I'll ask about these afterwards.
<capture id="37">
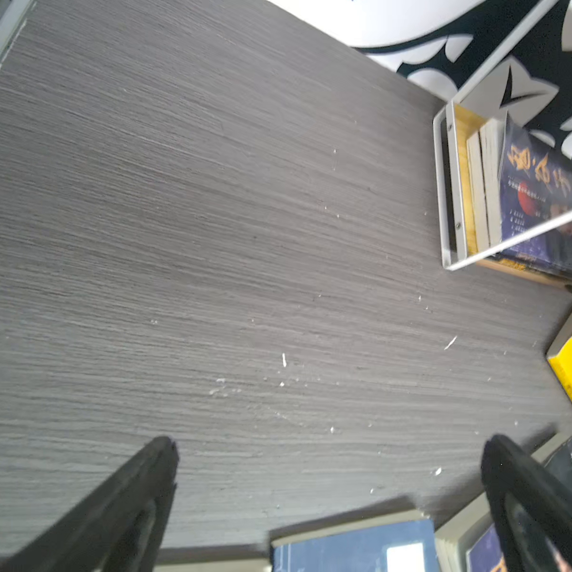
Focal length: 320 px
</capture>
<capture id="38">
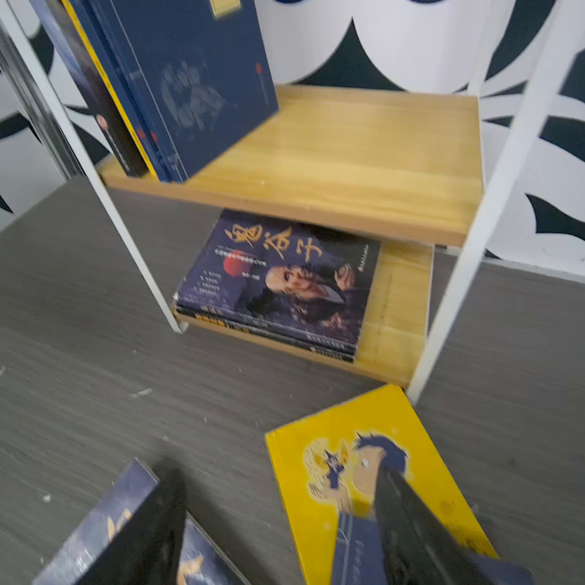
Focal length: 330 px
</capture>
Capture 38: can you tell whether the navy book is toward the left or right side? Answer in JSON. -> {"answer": "left"}
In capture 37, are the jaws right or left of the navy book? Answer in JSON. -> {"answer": "left"}
